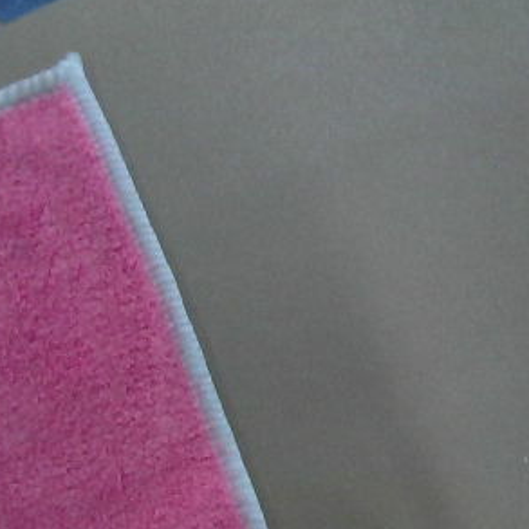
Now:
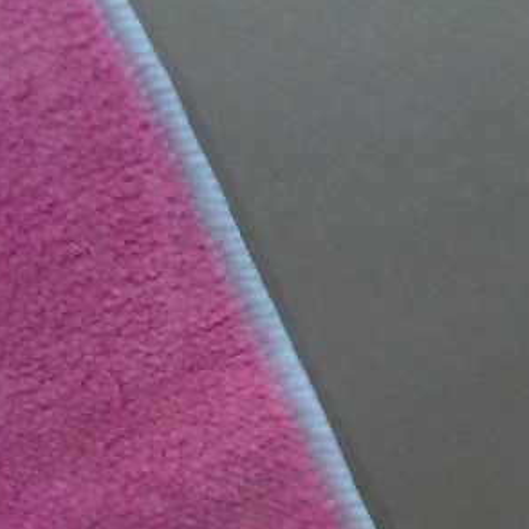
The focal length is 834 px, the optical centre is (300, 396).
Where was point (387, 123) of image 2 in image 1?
[314, 314]
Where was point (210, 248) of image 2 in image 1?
[190, 388]
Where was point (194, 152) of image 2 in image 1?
[185, 324]
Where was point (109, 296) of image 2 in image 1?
[120, 416]
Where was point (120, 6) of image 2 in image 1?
[144, 225]
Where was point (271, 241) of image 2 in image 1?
[233, 386]
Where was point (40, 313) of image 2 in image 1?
[72, 423]
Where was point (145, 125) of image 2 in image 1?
[153, 304]
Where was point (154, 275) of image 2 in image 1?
[152, 403]
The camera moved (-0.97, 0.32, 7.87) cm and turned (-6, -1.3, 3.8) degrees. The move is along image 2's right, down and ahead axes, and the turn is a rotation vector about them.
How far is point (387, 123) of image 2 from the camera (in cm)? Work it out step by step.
In image 1: (314, 314)
Lens distortion: small
Without the rotation = (314, 314) rotated by (6, 1.3, -3.8) degrees = (325, 223)
Shift in y = 223 - 123 = 100 px
Pixels from centre = 223 - 396 = -173 px
Depth = (focal length · move down - pixels from centre · move ahead) / shift = (834 · 0.32 - (-173) · 7.87) / 100 = (266.88 - (-1361.51)) / 100 = 1628.39 / 100 = 16.3 cm
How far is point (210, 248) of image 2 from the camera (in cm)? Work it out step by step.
In image 1: (190, 388)
Lens distortion: small
Without the rotation = (190, 388) rotated by (6, 1.3, -3.8) degrees = (205, 307)
Shift in y = 307 - 248 = 59 px
Pixels from centre = 307 - 396 = -89 px
Depth = (focal length · move down - pixels from centre · move ahead) / shift = (834 · 0.32 - (-89) · 7.87) / 59 = (266.88 - (-700.43)) / 59 = 967.31 / 59 = 16.4 cm
